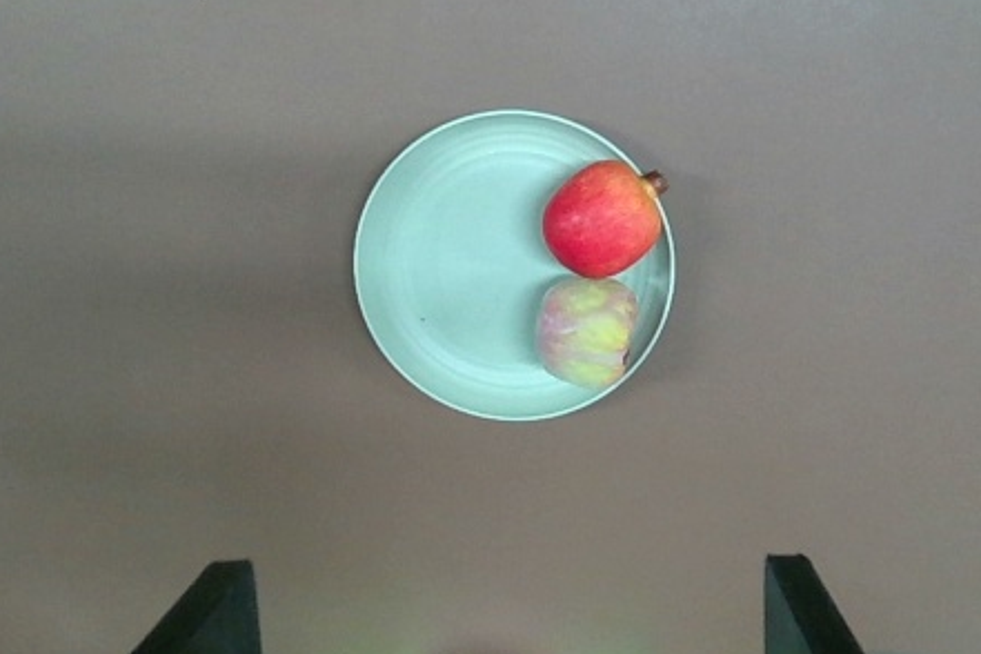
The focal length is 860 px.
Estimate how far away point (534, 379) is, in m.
0.634
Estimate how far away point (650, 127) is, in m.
0.600
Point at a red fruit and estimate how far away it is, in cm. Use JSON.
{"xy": [603, 214], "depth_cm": 52.8}
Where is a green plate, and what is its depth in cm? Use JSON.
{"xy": [457, 268], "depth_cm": 62.0}
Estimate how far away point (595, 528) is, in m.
0.679
